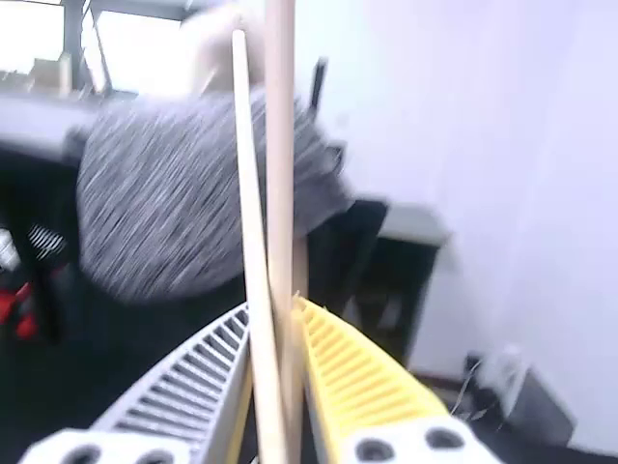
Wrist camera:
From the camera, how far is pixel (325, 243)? Close to 57.0 cm.
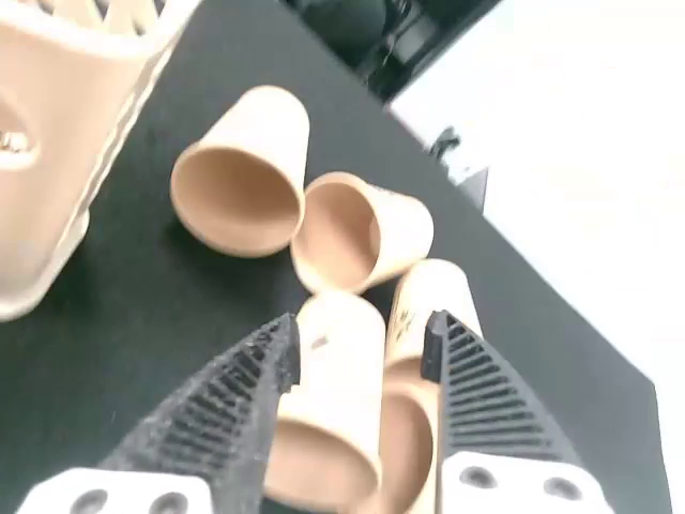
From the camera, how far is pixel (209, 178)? Close to 28.7 cm.
